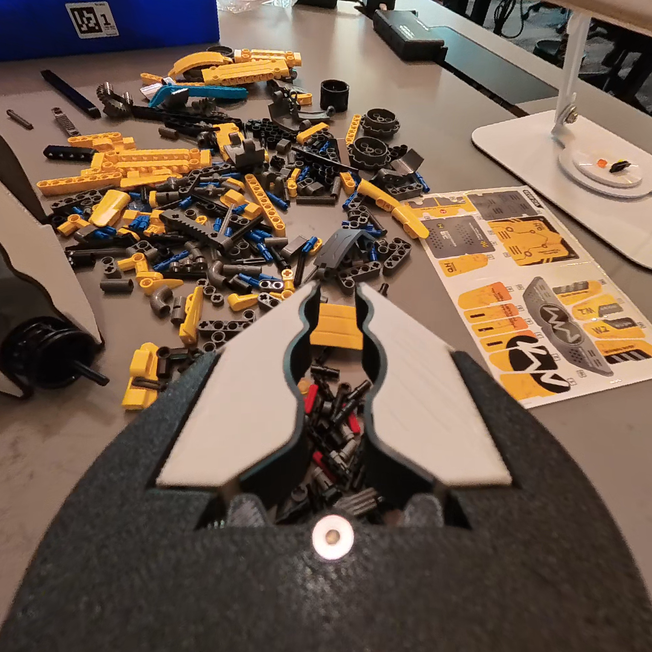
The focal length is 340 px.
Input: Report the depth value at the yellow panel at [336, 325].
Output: roughly 19.3 cm
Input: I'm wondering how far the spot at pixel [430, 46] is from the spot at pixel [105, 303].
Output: roughly 50.5 cm
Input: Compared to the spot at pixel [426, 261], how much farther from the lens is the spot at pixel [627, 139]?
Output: roughly 11.4 cm
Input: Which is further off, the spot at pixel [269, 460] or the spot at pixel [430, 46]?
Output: the spot at pixel [430, 46]
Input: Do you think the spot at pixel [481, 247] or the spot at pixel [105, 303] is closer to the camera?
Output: the spot at pixel [105, 303]
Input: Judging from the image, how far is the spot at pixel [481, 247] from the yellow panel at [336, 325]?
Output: roughly 14.3 cm
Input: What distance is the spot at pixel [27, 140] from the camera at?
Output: roughly 30.4 cm
